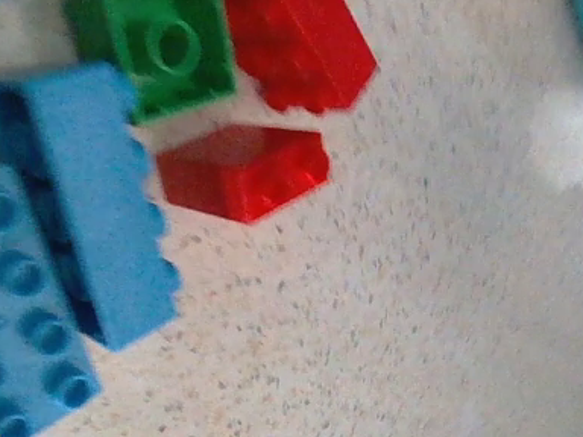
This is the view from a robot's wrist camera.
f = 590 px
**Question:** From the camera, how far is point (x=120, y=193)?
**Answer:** Maybe 0.131 meters.

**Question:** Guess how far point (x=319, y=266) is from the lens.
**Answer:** 0.233 meters or so.

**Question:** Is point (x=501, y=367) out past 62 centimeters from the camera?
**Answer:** No.

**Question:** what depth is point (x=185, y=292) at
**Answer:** It's about 0.188 meters away.

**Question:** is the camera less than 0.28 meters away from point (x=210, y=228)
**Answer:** Yes.

